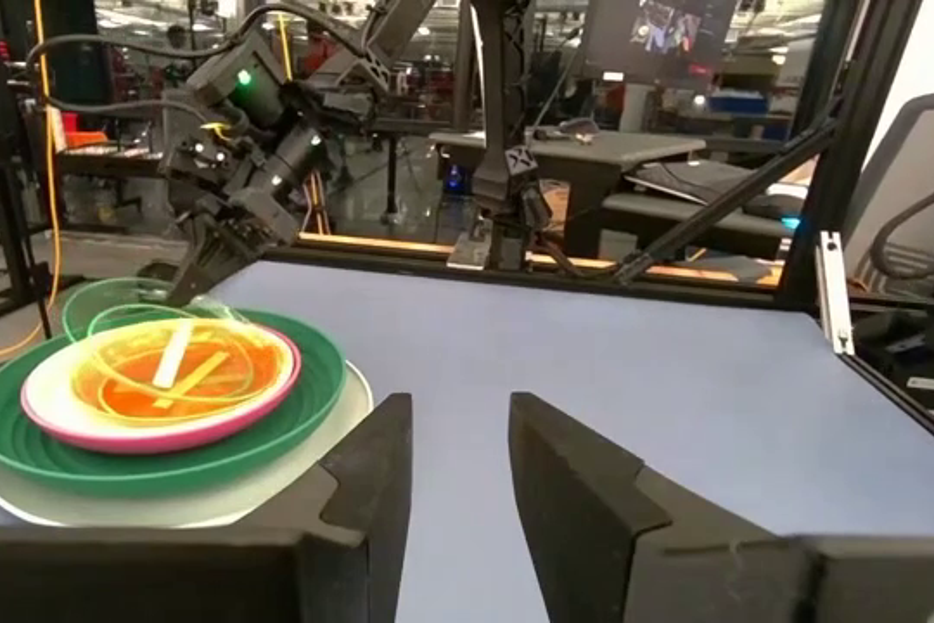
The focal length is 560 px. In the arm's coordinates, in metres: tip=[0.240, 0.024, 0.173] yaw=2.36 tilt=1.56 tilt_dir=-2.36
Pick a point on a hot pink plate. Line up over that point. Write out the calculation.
Hot pink plate: at (66, 421)
Where the gripper would land: below the image
Offset right in the image: about -0.219 m
Offset up in the image: about 0.214 m
Image right, in the arm's axes = (cos(yaw), sin(yaw)) = (cos(2.36), sin(2.36)) = (-0.710, 0.704)
Image up, in the arm's axes = (-sin(yaw), cos(yaw)) = (-0.704, -0.710)
Move = offset right * image right + offset up * image up = -0.219 * (-0.710, 0.704) + 0.214 * (-0.704, -0.710) = (0.005, -0.306) m
New position = tip + move = (0.240, 0.024) + (0.005, -0.306) = (0.245, -0.282) m
Distance to move = sqrt(0.005^2 + (-0.306)^2) = 0.306 m
Lined up before the move (within 0.02 m)? 0.306 >= 0.02, so no
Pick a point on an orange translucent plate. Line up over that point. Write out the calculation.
Orange translucent plate: at (123, 374)
Where the gripper would land: below the image
Offset right in the image: about -0.222 m
Offset up in the image: about 0.294 m
Image right, in the arm's axes = (cos(yaw), sin(yaw)) = (cos(2.36), sin(2.36)) = (-0.710, 0.704)
Image up, in the arm's axes = (-sin(yaw), cos(yaw)) = (-0.704, -0.710)
Move = offset right * image right + offset up * image up = -0.222 * (-0.710, 0.704) + 0.294 * (-0.704, -0.710) = (-0.049, -0.365) m
New position = tip + move = (0.240, 0.024) + (-0.049, -0.365) = (0.191, -0.341) m
Distance to move = sqrt((-0.049)^2 + (-0.365)^2) = 0.368 m
Lined up before the move (within 0.02 m)? 0.368 >= 0.02, so no
